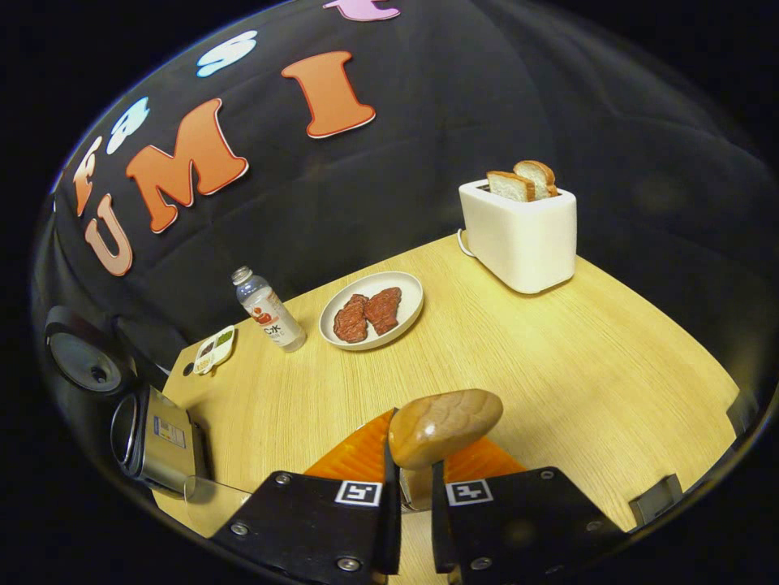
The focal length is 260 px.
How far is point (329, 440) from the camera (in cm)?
28.1
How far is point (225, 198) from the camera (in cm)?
46.2
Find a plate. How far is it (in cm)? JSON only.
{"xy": [378, 281], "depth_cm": 52.7}
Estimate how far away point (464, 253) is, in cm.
55.2
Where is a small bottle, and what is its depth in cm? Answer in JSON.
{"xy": [256, 295], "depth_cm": 38.5}
